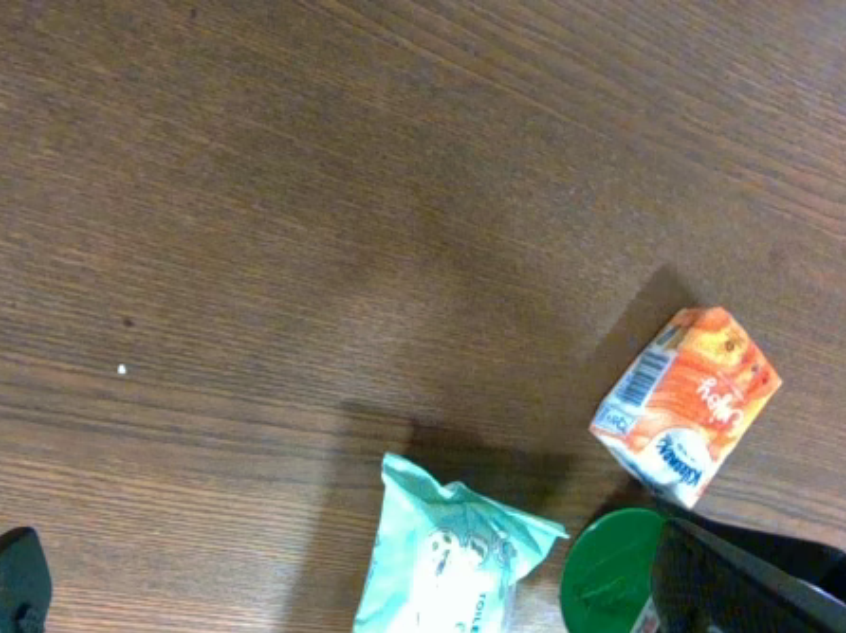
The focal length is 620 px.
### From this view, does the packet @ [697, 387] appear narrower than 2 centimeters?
Nope.

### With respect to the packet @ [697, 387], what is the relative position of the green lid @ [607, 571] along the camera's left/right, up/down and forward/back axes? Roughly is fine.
Left: 4 centimeters, down: 8 centimeters, back: 0 centimeters.

